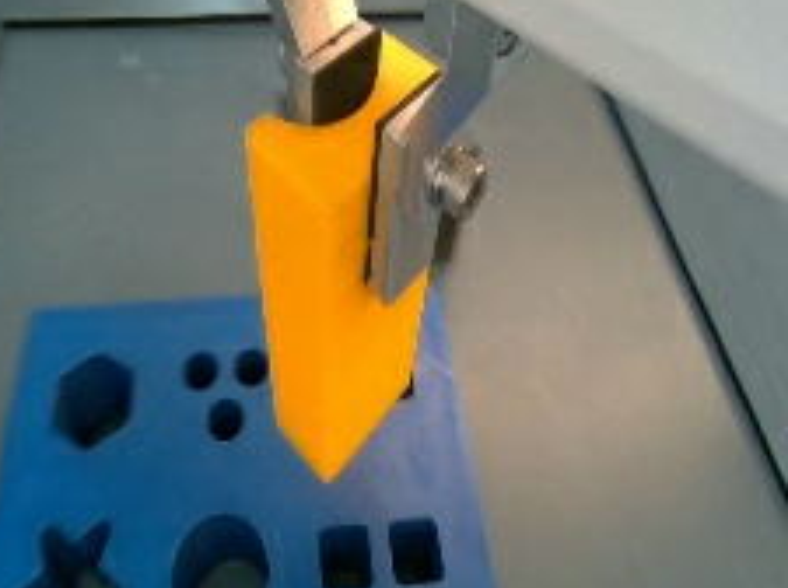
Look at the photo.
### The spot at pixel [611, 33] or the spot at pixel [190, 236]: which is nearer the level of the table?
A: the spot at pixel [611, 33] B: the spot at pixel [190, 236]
B

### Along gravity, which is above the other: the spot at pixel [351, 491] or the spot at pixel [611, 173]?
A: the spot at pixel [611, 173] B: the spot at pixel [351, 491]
B

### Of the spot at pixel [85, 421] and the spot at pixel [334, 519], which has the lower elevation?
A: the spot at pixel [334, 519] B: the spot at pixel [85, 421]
B

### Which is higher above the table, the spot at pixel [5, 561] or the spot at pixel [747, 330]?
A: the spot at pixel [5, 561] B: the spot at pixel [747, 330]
A

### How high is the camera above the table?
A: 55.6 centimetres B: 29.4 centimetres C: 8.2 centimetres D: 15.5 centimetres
B

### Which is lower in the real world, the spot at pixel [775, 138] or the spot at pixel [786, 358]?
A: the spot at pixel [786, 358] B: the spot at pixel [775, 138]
A

